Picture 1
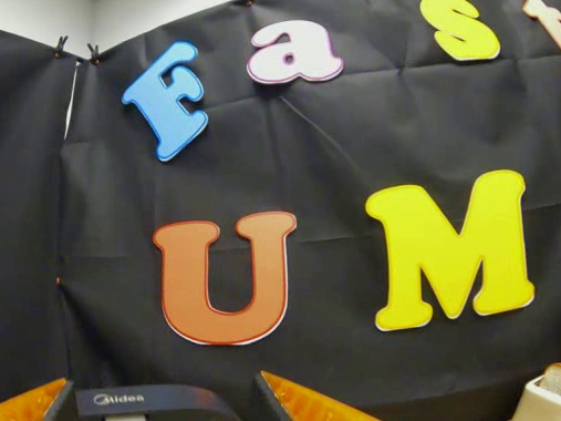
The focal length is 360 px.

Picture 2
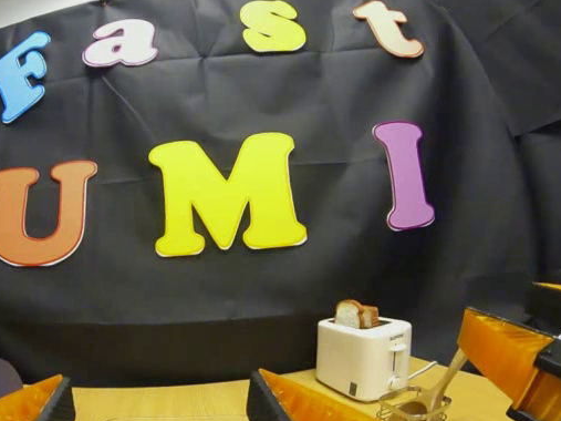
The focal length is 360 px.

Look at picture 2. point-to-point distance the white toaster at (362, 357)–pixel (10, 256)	81 cm.
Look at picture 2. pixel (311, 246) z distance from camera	76 cm.
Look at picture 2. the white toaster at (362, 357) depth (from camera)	56 cm.
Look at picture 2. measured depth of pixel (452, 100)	86 cm.
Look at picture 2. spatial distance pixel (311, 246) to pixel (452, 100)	62 cm.
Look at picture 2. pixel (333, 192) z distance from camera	78 cm.
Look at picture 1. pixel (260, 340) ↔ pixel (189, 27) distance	93 cm.
